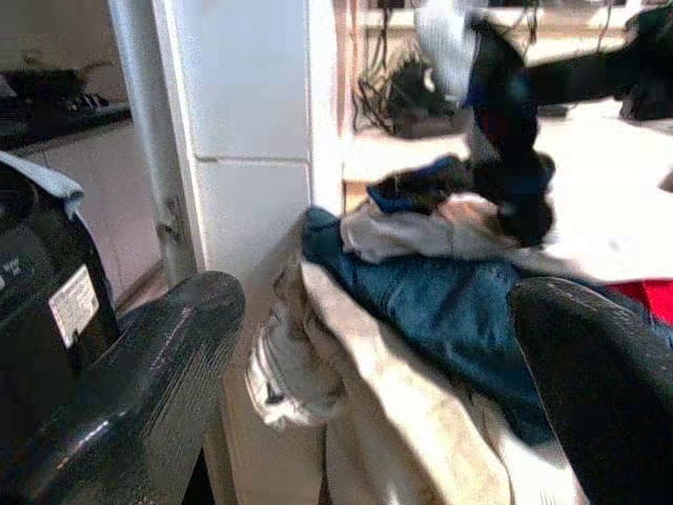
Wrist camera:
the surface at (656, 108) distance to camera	24.1 cm
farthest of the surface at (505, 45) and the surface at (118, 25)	the surface at (118, 25)
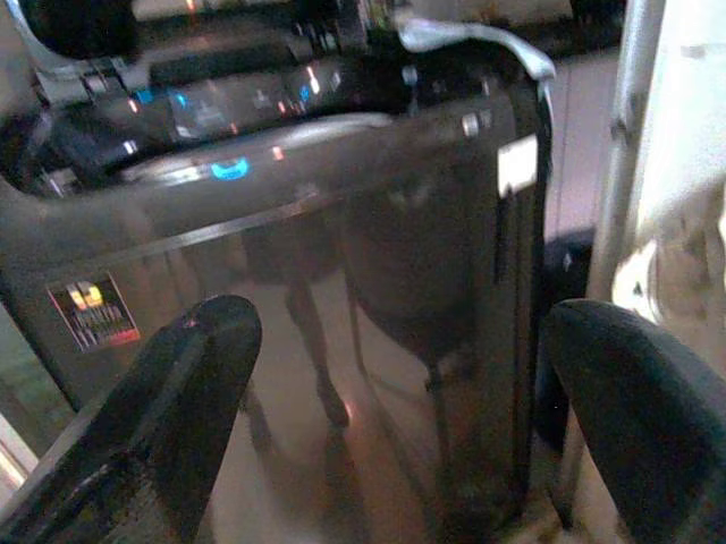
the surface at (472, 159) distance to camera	47.7 cm
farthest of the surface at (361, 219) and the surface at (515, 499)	the surface at (515, 499)
